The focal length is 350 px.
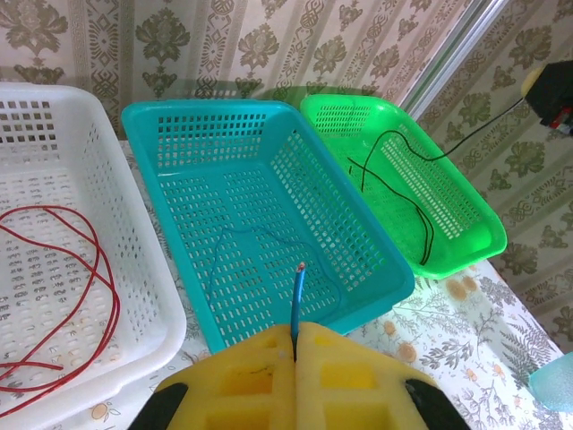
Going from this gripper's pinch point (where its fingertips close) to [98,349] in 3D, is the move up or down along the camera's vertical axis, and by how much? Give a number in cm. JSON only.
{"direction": "down", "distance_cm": 9.7}

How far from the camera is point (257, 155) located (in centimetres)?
58.7

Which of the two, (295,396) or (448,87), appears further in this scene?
(448,87)

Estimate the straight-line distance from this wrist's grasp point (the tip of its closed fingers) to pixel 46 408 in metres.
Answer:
0.229

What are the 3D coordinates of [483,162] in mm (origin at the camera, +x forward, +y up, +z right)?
(710, 109, 397)

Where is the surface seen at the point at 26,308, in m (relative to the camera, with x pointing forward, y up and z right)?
(0.343, -0.092, -0.261)

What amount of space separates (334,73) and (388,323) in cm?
44.3

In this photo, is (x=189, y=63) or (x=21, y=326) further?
(x=189, y=63)

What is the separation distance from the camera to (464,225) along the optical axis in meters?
0.624

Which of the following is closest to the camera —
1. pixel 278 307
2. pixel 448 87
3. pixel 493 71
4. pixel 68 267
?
pixel 68 267

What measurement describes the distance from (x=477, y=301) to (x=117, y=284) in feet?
1.830

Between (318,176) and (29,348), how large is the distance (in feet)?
1.284

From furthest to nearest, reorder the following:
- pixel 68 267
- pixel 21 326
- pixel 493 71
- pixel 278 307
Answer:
pixel 493 71
pixel 278 307
pixel 68 267
pixel 21 326

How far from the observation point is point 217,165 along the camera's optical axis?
55.2 cm

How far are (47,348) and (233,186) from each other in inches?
12.24

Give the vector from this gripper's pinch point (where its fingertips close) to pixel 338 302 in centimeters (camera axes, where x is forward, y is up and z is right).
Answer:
(38.6, -8.5, 6.6)

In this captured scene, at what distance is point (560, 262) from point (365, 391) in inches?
29.11

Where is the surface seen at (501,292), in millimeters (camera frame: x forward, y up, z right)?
(630, -140, 387)

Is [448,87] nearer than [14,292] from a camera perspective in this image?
No

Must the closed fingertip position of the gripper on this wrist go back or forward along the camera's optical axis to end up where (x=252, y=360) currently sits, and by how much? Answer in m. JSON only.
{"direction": "back", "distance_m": 0.021}

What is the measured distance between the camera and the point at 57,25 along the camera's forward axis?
1.274 feet

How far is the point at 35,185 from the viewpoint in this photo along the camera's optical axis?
0.423 m

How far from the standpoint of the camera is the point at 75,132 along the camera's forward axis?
422 millimetres

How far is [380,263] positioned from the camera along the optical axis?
44.7 centimetres

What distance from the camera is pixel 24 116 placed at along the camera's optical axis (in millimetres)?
396

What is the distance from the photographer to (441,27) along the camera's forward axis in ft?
2.182

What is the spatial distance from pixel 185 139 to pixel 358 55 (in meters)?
0.355
